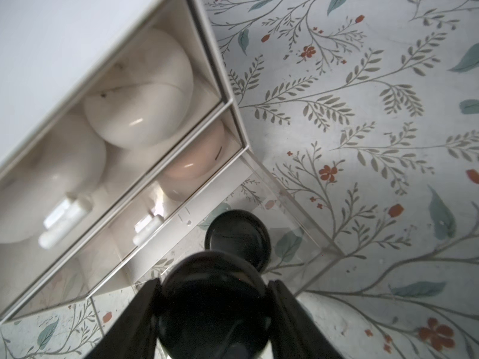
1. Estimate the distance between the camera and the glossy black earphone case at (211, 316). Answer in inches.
The depth is 3.1in.
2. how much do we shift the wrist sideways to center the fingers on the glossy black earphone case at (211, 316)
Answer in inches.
Approximately 0.1in to the left.
